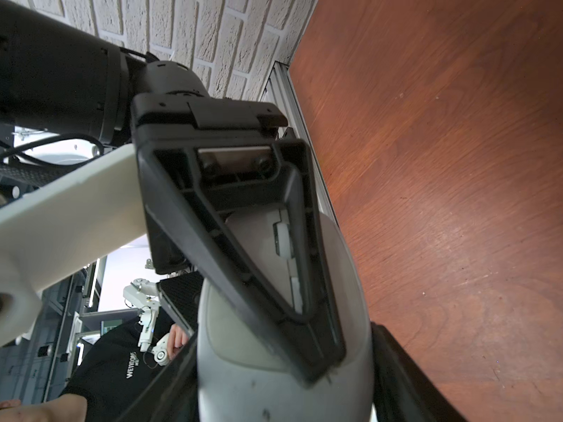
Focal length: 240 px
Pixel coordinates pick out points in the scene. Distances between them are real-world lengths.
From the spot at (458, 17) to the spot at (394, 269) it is 24.4 centimetres.
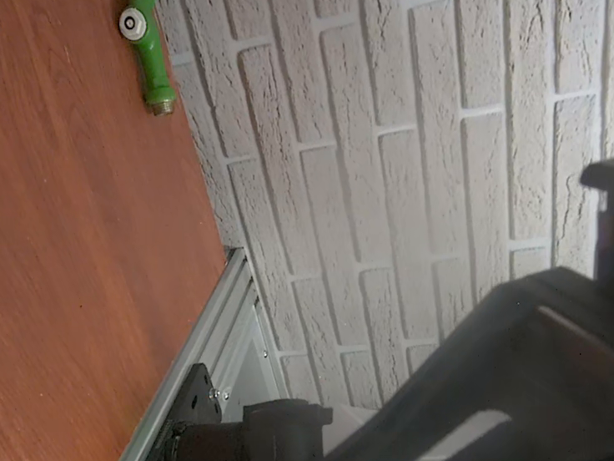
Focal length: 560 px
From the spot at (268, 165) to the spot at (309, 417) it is 32.2 centimetres.
